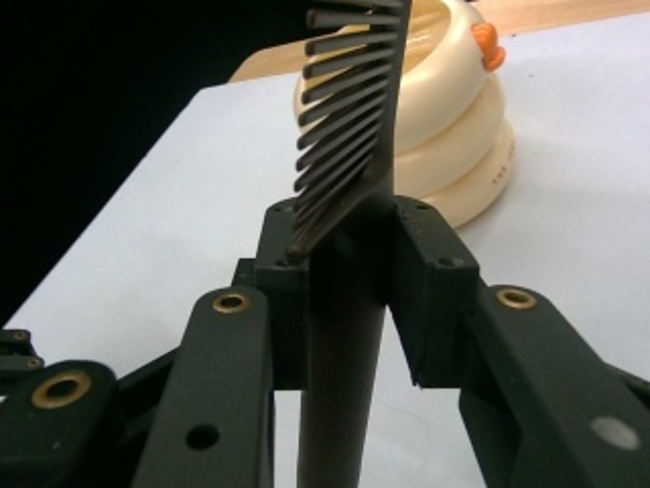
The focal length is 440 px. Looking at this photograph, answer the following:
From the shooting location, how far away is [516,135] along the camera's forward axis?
277 millimetres

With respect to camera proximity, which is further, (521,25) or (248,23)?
(248,23)

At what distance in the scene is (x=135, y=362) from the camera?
0.317m

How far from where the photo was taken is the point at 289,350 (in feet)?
0.265

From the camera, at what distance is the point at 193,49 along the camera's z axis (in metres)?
1.178

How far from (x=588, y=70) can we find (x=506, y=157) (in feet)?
0.343

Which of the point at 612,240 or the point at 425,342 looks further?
the point at 612,240

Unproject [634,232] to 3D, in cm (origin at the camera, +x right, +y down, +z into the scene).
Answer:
(14.4, -0.5, 20.6)

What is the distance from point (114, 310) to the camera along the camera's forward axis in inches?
14.56

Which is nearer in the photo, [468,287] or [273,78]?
[468,287]

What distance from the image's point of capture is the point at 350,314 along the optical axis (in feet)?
0.309

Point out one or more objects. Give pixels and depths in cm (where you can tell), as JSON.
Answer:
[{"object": "long black plastic comb", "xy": [348, 120]}, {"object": "cream ribbed round cup", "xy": [453, 131], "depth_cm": 20.9}]

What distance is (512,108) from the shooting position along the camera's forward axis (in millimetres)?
292

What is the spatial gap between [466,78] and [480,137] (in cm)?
3.2

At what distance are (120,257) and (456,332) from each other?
403 mm

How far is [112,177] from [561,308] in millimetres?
1056

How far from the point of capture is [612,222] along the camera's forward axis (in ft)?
0.703

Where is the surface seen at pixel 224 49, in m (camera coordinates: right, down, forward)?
(-0.288, -0.555, 1.252)
